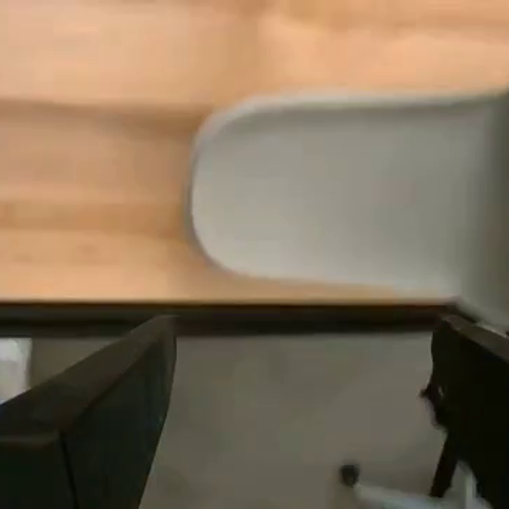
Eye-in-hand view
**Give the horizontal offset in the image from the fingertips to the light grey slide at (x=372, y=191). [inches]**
1.7 in right or so.

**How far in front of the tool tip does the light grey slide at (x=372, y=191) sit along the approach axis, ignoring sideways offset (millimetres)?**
Around 124 mm forward.

